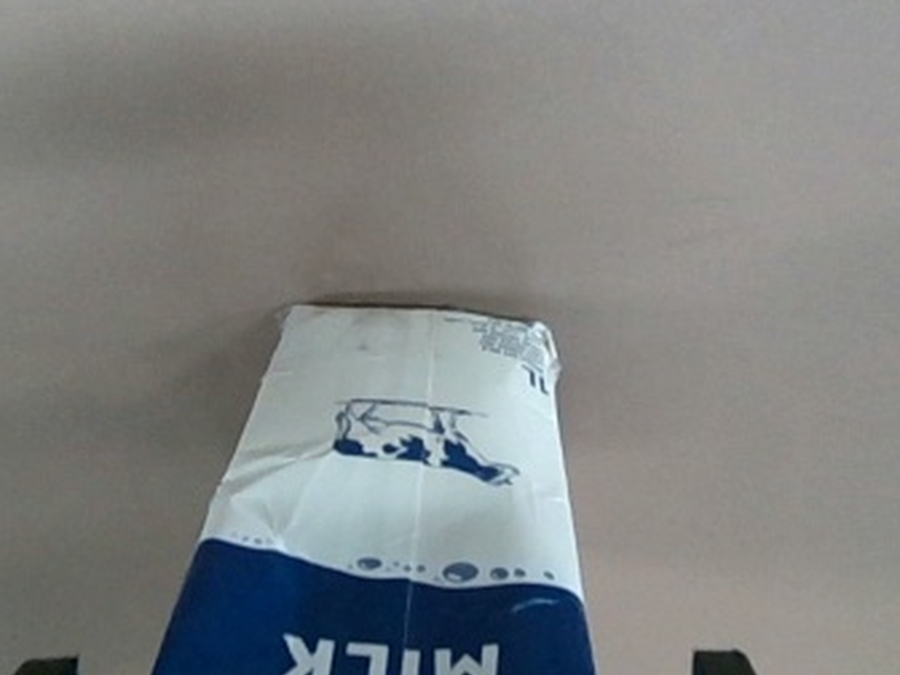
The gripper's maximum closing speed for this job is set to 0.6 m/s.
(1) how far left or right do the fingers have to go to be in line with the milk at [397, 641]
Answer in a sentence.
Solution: Laterally, the milk at [397, 641] lies away from the gripper tips by 1 mm right.
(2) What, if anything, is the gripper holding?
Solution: nothing visible
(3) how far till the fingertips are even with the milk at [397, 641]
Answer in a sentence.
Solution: Projected onto the approach axis, the distance from the fingertips to the milk at [397, 641] comes to 11 mm.
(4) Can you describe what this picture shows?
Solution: A blue and white milk carton with a cow drawing on it appears upside down against a plain greyish-beige surface, with two dark tips at the bottom edge.
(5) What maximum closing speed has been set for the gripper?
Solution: 0.6 m/s
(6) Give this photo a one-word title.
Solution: Milk
